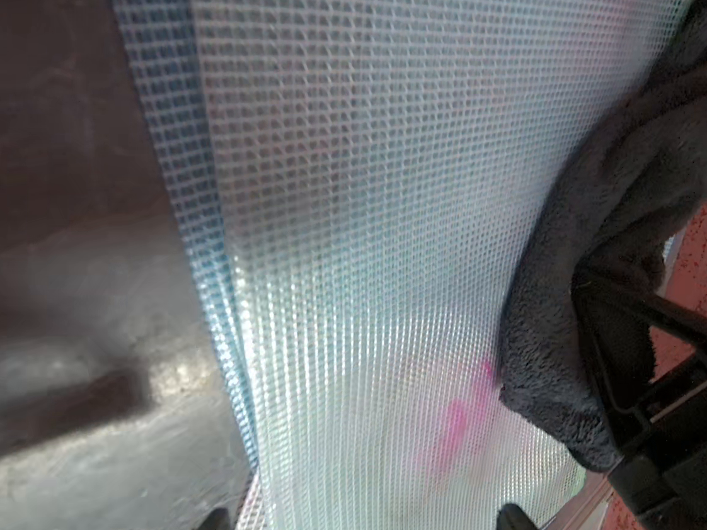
> To tow the dark grey cloth at (636, 173) further from the centre of the photo, which side of it should the rope be tied to, right or left? Format: JSON
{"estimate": "right"}
> If the pink stain at (457, 429) were removed, would the number of items to the right of the gripper, from the camera's view, go down? Format: JSON
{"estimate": "yes"}
> In the camera's view, shifting the gripper which way, right or left, would narrow the sideways gap to the pink stain at (457, 429)? Format: JSON
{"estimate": "right"}
